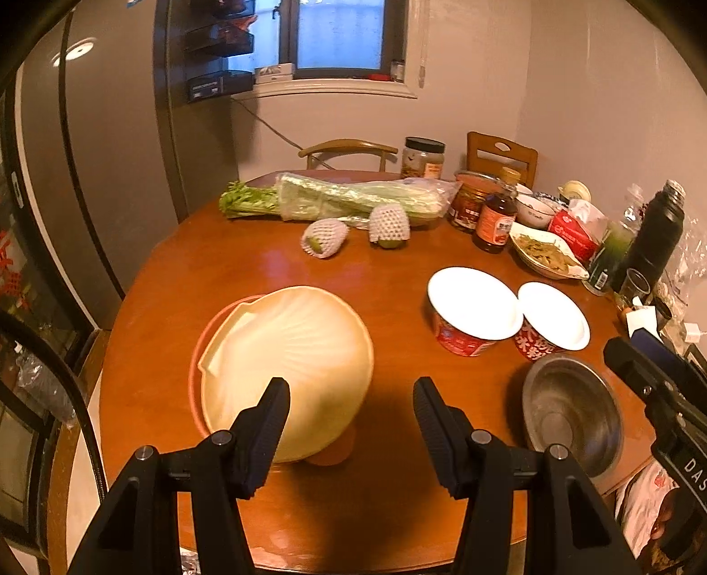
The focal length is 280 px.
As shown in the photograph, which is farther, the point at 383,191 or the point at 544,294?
the point at 383,191

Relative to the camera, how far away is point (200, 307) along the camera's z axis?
0.313m

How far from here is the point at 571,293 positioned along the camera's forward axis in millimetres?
383

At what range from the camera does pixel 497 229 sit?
0.415 m

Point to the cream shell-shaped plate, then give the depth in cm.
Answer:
(289, 357), 23.3 cm

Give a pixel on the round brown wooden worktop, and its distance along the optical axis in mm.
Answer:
(185, 267), 375 mm

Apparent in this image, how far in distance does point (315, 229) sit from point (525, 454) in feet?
1.173

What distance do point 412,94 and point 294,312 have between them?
1377 millimetres

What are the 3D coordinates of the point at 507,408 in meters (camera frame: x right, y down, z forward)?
(0.157, 0.119, 0.228)

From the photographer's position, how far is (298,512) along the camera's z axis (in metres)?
0.154

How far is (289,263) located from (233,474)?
13.62 inches

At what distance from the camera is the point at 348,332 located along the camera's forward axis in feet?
0.742

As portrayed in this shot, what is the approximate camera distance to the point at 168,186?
0.701 m

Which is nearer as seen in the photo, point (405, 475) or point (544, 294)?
point (405, 475)

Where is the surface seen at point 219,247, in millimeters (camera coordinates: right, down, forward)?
(-220, -70, 418)

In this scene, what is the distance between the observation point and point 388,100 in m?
1.152

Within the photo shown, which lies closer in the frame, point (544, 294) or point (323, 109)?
point (544, 294)

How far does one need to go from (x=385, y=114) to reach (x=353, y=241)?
3.682 ft

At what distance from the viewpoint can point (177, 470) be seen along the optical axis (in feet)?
0.187
